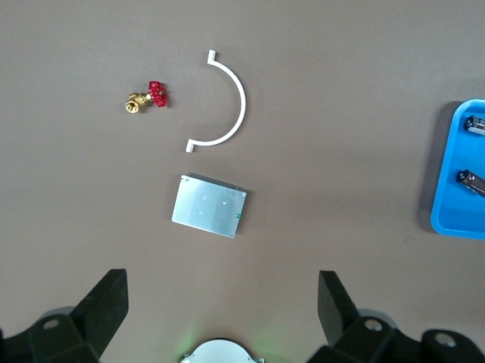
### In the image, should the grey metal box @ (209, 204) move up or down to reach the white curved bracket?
up

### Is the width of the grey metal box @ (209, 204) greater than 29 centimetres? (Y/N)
N.

